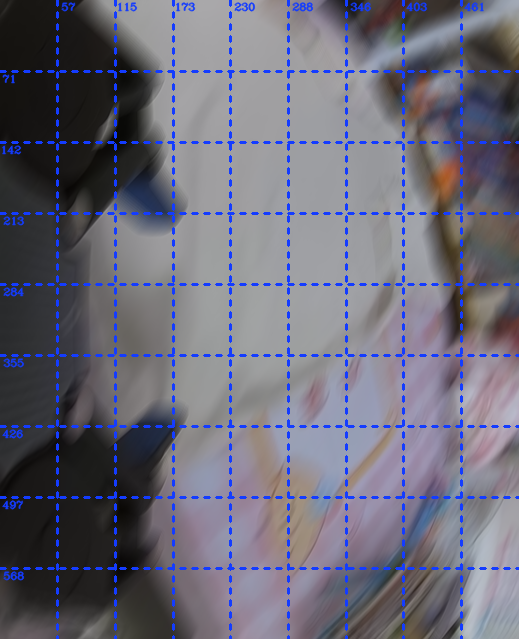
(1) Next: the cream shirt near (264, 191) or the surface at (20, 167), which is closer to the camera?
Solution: the surface at (20, 167)
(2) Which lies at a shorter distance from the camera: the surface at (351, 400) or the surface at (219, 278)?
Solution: the surface at (219, 278)
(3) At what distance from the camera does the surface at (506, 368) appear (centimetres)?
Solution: around 48.5 cm
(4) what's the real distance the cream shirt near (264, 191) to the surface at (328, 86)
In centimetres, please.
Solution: around 27.7 cm
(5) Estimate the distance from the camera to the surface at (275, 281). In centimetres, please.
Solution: around 26.2 cm
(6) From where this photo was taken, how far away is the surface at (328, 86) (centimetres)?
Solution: around 39.8 cm
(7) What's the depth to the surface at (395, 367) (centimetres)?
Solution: around 39.5 cm
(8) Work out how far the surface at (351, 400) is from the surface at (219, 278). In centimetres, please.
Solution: around 18.3 cm
